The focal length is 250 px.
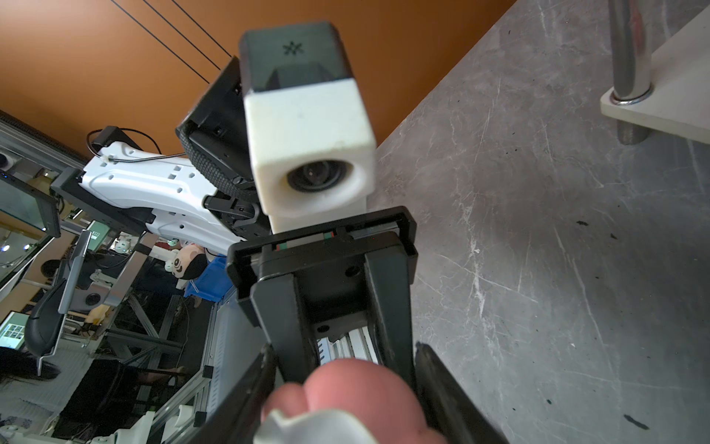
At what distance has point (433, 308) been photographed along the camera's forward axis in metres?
0.36

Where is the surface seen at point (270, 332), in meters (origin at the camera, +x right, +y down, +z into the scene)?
(-0.032, 0.046, 0.103)

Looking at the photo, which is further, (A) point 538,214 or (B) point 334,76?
(A) point 538,214

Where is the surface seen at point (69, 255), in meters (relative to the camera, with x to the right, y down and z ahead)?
(-0.481, 0.067, 0.432)

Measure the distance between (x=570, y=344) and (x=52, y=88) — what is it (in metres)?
0.90

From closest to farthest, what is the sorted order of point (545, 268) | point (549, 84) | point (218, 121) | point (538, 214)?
1. point (218, 121)
2. point (545, 268)
3. point (538, 214)
4. point (549, 84)

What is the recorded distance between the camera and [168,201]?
26.7 cm

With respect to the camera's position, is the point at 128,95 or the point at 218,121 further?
the point at 128,95

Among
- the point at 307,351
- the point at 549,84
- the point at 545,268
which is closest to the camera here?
the point at 307,351

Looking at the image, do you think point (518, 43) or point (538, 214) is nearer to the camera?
point (538, 214)

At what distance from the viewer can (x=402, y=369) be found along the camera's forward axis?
9.8 centimetres

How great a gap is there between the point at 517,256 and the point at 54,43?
2.742 feet

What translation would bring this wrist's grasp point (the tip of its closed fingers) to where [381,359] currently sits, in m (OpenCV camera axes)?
(0.017, 0.010, 0.017)

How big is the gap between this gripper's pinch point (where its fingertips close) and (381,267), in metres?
0.04

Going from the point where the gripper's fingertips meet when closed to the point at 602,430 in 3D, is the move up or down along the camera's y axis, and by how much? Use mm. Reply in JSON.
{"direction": "down", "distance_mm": 121}

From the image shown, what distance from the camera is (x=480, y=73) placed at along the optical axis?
535 mm

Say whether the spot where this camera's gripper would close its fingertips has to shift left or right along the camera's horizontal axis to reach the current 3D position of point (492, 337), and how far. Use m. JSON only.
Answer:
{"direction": "right", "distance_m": 0.174}

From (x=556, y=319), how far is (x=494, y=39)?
0.57m

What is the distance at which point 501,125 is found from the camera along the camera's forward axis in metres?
0.43

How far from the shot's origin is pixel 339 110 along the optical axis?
0.06 meters

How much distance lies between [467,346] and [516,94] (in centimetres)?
40.9

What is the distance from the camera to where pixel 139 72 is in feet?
1.65

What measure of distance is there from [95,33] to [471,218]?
0.73 m

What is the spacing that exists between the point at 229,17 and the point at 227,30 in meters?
0.02

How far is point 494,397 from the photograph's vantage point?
0.27m

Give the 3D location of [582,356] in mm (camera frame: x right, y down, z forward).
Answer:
(228, 128, 240)

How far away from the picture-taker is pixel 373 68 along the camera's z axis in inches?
23.53
